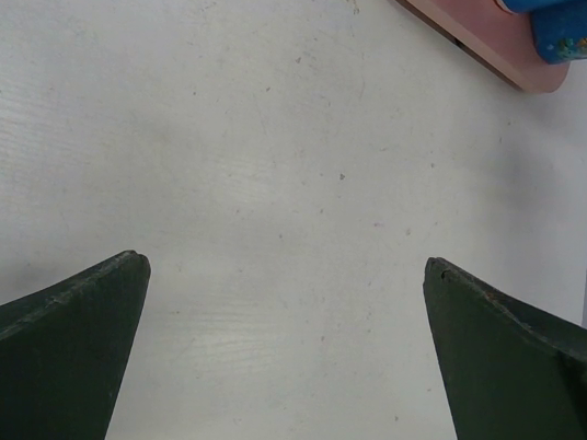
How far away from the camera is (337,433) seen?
0.35 metres

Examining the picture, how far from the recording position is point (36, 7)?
0.20 meters

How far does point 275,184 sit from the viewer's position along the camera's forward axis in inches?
11.82

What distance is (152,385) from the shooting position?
0.825 feet

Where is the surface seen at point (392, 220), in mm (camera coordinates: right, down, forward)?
(81, 0, 384)

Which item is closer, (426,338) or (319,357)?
(319,357)

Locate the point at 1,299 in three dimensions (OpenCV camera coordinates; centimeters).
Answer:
(-12.5, 3.4, 20.3)

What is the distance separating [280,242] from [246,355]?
2.86 inches

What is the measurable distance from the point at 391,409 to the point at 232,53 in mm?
305

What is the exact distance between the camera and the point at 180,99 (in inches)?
9.99

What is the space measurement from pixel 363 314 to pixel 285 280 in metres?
0.09

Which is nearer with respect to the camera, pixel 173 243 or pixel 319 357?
pixel 173 243

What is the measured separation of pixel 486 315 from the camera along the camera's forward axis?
0.10 meters

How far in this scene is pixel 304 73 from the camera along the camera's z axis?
313 mm

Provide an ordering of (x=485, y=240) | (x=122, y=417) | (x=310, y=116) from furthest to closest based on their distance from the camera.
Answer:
(x=485, y=240) → (x=310, y=116) → (x=122, y=417)

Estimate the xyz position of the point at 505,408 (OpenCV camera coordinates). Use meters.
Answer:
(0.041, 0.036, 0.090)

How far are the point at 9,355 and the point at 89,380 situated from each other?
0.03 m

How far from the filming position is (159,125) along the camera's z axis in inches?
9.70

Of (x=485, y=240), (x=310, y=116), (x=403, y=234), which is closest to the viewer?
(x=310, y=116)

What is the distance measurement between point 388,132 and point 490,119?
6.93 inches

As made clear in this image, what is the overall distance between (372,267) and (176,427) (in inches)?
7.19

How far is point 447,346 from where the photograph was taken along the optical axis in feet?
0.41

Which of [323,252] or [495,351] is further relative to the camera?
[323,252]
